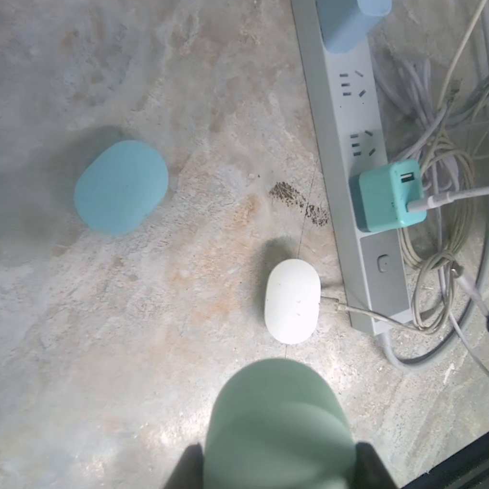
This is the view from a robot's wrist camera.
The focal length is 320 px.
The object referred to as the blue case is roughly 5.9 cm long.
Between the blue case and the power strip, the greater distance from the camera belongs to the power strip.
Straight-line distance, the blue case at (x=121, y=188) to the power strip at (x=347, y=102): 17.4 cm.
